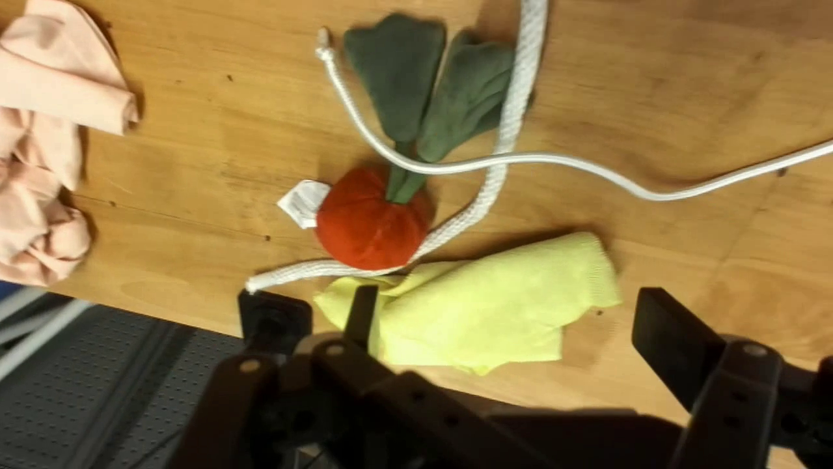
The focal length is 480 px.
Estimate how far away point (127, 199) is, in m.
0.44
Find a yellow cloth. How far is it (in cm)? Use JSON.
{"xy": [472, 314], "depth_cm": 37.8}
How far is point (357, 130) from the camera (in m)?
0.35
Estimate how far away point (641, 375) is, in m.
0.44
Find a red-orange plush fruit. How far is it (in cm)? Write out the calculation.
Position in the image: (371, 232)
Opposite edges: (326, 196), (418, 245)
Apparent span = √((418 − 326)² + (245 − 196)²) = 104 px
Real span ≈ 7.2 cm
Depth = focal length × real span ÷ apparent span = 480 × 7.2 ÷ 104 = 33.2 cm
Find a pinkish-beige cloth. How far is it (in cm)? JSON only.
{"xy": [65, 92], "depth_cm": 34.7}
